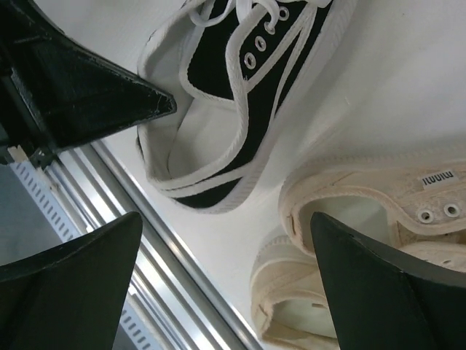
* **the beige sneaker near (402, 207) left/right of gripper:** right
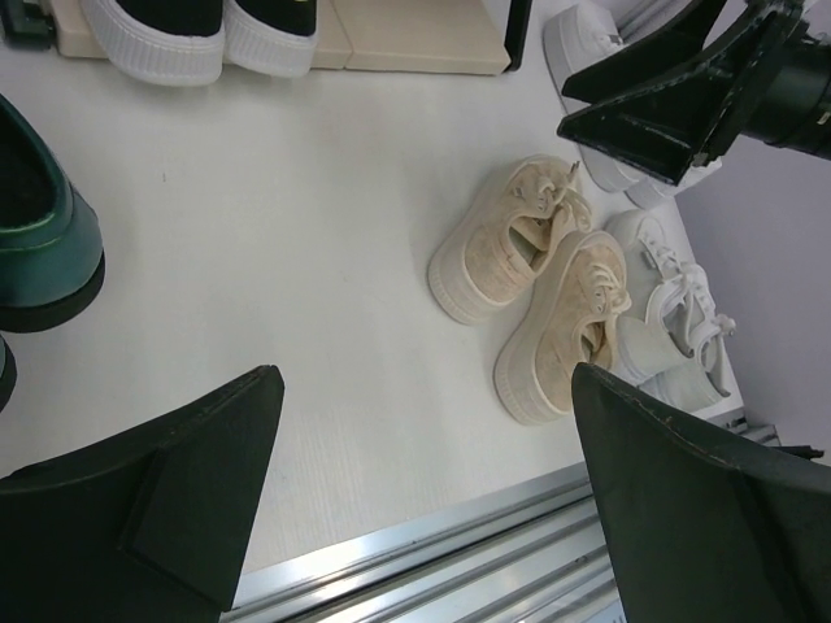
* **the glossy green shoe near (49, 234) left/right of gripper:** left
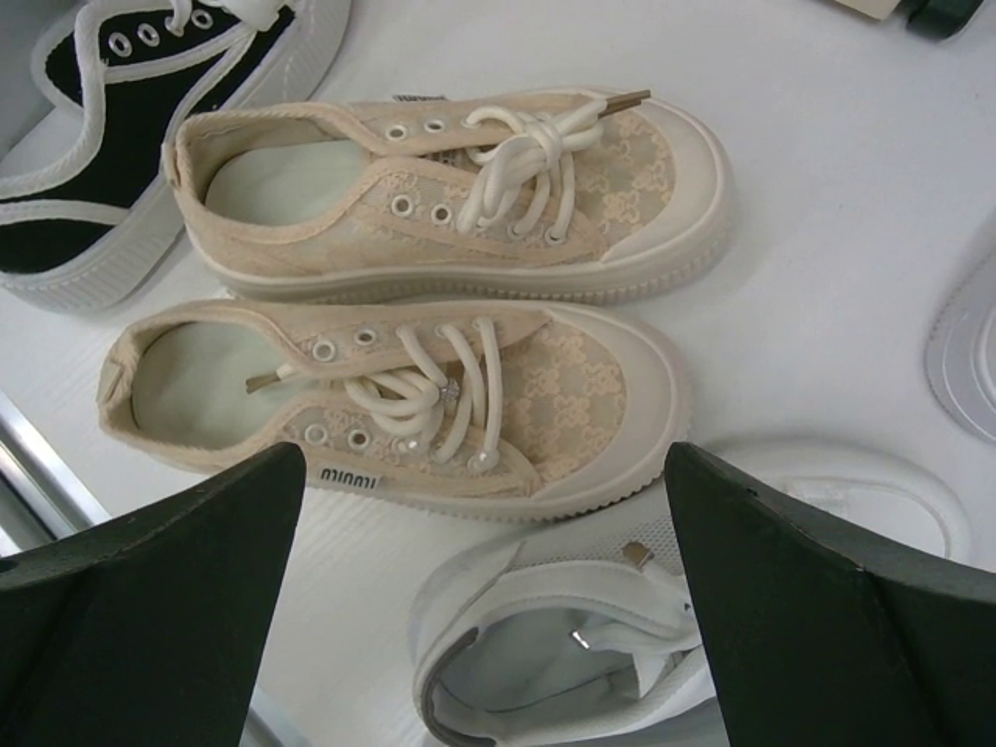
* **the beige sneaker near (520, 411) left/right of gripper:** right
